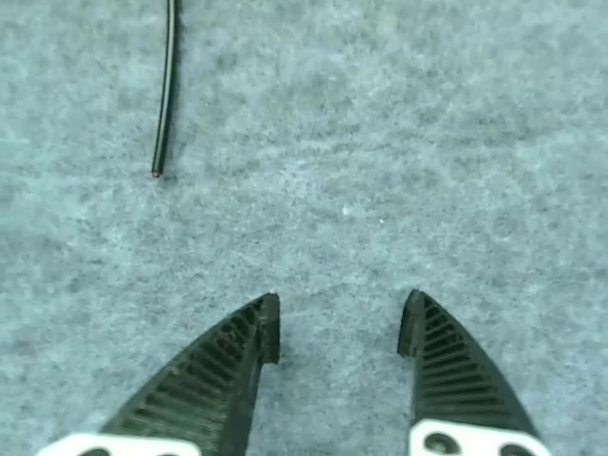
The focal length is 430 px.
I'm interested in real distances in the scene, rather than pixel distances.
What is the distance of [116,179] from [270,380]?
78 mm

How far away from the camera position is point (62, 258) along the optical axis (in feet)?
0.438

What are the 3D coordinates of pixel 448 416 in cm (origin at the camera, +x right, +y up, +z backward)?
(2.6, -3.6, -8.3)

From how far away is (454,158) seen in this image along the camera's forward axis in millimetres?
129

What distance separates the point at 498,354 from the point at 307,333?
0.183ft

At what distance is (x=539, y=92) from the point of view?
129 millimetres

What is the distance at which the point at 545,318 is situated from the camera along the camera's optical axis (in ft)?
0.409

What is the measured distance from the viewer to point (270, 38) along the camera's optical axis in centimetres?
13.5

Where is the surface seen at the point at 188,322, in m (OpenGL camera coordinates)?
(-0.039, -0.028, -0.130)

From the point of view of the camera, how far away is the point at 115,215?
0.439ft

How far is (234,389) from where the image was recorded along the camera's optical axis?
86mm

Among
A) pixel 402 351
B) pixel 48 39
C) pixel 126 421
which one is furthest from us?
pixel 48 39

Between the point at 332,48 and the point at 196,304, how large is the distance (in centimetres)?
8.9

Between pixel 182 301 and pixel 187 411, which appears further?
pixel 182 301

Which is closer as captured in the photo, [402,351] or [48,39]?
[402,351]

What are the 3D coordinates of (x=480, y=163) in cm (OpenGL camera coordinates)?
(4.9, 1.9, -12.9)

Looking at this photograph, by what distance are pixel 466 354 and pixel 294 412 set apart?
0.056 metres

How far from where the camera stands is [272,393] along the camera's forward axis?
5.00 inches

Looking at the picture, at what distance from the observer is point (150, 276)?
5.18 inches

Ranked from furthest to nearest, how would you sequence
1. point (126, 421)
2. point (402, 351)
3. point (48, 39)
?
point (48, 39), point (402, 351), point (126, 421)

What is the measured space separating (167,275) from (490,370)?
93 mm

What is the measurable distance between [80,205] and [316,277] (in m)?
0.077
